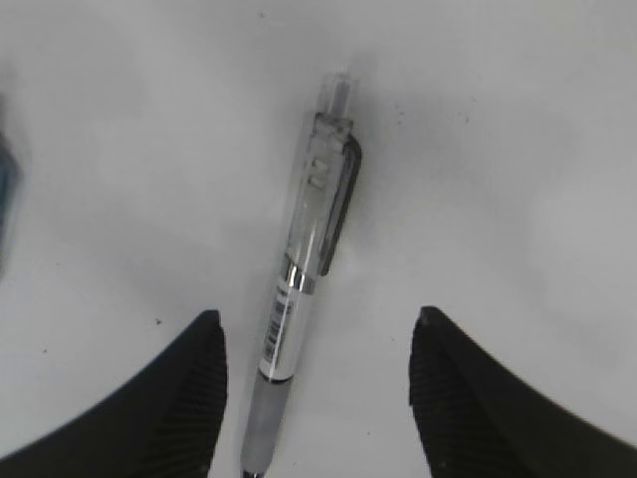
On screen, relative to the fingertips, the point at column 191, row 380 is lower.
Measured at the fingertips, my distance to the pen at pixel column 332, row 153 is 0.05m.
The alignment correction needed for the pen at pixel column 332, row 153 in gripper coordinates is 0.01m to the right and 0.03m up.
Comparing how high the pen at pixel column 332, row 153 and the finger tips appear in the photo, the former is higher.
